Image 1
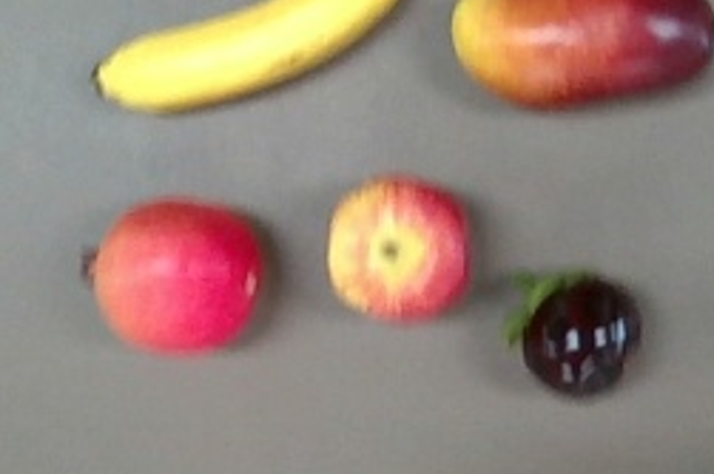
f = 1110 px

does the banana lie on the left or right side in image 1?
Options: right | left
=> left
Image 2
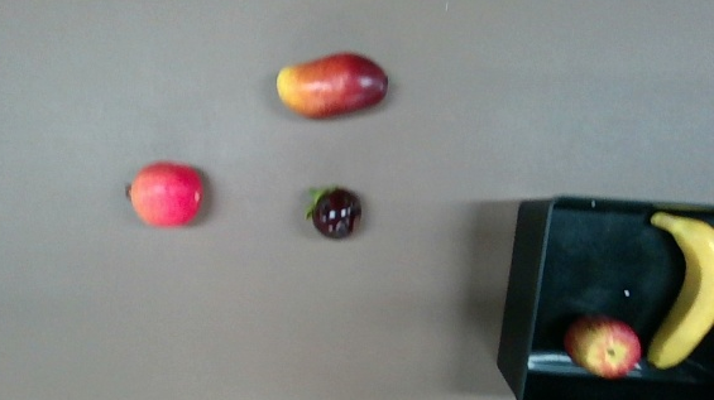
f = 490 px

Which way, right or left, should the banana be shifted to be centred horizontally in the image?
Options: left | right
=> left
